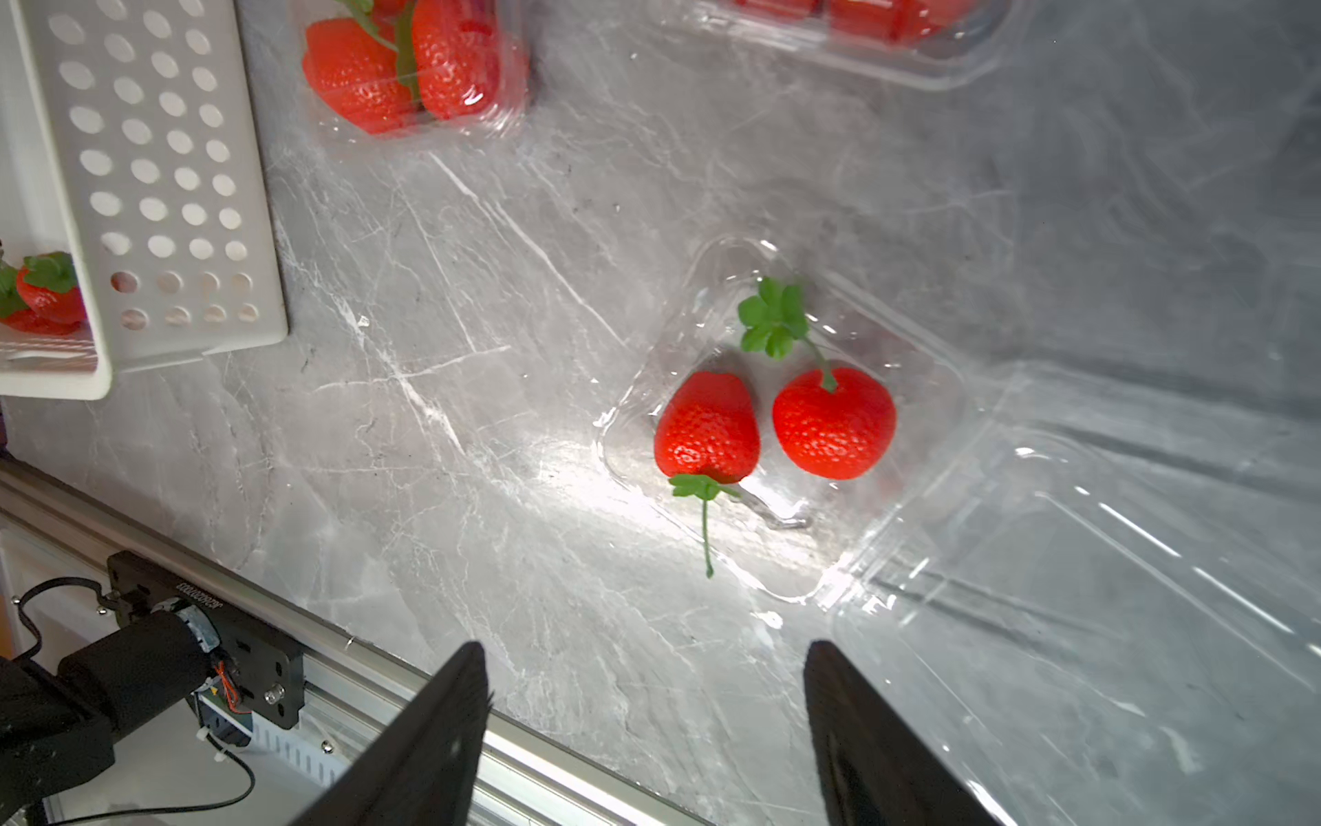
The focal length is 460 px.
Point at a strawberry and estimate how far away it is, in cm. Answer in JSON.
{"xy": [709, 440], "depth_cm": 16.5}
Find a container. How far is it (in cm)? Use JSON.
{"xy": [410, 110], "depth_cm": 17.7}
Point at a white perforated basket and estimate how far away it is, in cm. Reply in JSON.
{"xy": [131, 164], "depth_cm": 19.5}
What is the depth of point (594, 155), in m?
0.192
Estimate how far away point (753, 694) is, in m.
0.219
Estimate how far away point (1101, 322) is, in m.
0.151
